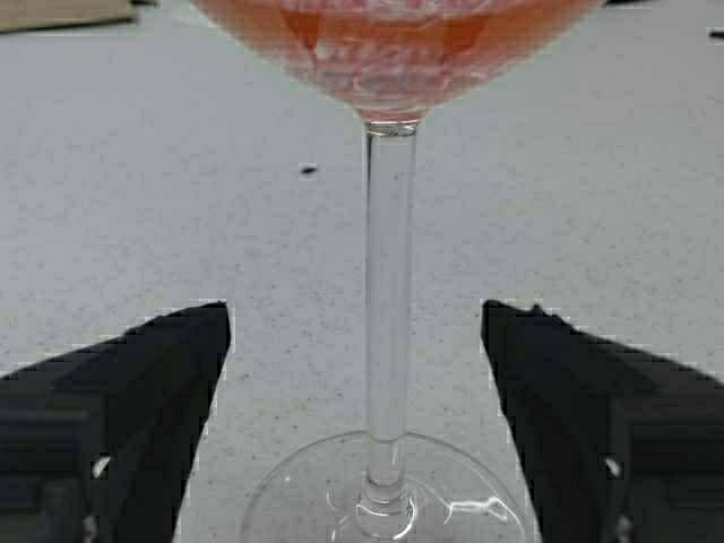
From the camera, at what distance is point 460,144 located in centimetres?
38.8

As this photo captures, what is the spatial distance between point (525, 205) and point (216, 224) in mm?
133

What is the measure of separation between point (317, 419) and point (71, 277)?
0.377ft

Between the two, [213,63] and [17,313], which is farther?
[213,63]

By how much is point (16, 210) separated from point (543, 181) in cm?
23.9

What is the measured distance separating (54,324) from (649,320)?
204mm

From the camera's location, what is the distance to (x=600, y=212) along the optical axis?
0.320 metres

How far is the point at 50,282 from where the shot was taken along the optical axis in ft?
0.914

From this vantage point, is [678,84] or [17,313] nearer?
[17,313]

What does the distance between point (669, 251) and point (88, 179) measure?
0.266 meters

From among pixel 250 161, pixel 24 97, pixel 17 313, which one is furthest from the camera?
pixel 24 97

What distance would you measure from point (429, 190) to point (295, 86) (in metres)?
0.197

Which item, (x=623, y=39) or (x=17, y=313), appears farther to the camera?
(x=623, y=39)

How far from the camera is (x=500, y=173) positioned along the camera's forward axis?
355 mm

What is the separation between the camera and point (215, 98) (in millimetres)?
477

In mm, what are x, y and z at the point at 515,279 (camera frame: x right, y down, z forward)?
(56, -5, 276)

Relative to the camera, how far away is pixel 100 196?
1.126ft

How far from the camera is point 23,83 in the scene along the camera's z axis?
53.0 cm

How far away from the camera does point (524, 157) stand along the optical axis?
0.370 meters

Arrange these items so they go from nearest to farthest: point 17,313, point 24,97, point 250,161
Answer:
point 17,313 → point 250,161 → point 24,97

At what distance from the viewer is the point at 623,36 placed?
60.5cm

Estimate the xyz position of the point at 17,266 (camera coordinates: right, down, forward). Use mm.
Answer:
(-132, -11, 286)

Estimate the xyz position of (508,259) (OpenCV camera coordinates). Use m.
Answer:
(0.056, -0.013, 0.290)
